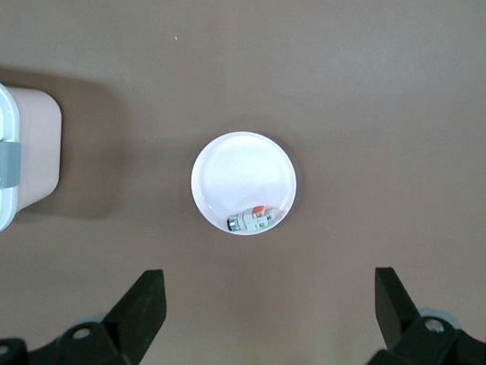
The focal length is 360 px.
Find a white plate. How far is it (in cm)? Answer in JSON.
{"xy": [239, 172], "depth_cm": 63.4}
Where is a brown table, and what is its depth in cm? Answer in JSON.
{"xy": [412, 61], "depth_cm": 60.0}
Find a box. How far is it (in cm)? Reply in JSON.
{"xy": [26, 148], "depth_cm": 53.0}
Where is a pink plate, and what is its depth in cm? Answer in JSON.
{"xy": [223, 165], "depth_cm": 63.2}
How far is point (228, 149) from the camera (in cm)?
62.8
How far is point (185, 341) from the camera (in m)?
0.688
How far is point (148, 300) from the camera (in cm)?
13.2
